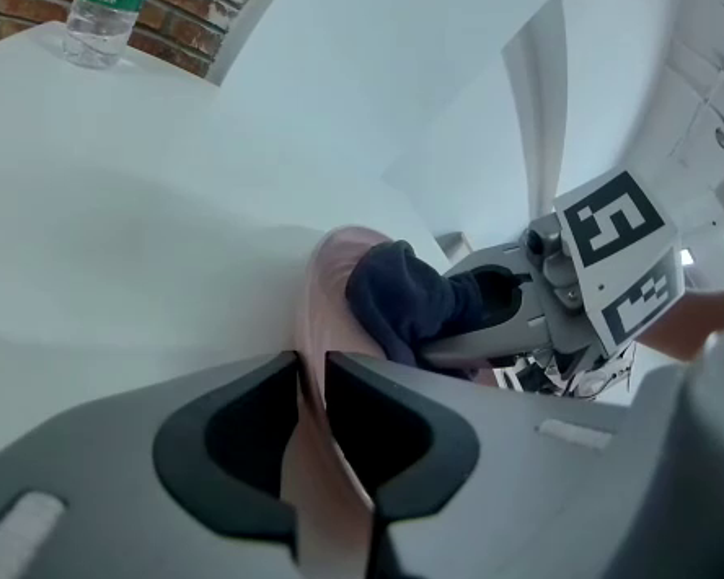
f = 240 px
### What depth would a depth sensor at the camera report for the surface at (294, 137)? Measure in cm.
34.4

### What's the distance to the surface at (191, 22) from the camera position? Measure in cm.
21.3

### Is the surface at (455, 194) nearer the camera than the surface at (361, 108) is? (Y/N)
N.

